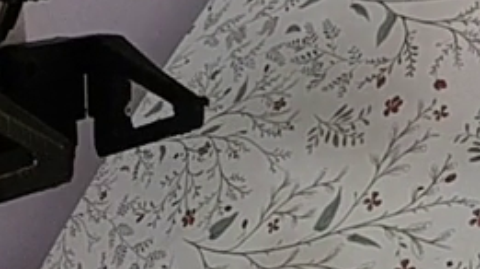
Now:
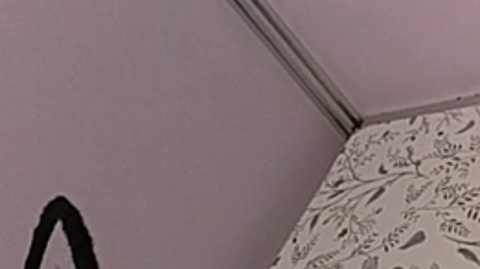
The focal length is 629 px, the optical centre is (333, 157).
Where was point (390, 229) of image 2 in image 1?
out of view
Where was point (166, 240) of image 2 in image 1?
[80, 11]
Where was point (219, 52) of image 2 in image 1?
out of view
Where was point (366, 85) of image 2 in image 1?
out of view
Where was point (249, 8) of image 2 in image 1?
out of view
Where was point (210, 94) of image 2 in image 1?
out of view
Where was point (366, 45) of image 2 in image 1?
out of view
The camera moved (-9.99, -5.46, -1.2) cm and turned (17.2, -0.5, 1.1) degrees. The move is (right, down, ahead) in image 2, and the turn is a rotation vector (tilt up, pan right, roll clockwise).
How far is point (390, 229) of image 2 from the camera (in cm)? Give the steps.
Match in image 1: out of view, so can't triangulate
Depth ≈ 68.6 cm
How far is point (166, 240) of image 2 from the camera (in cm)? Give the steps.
Match in image 1: (80, 11)
Lens distortion: too large to triangulate
Depth ≈ 75.2 cm
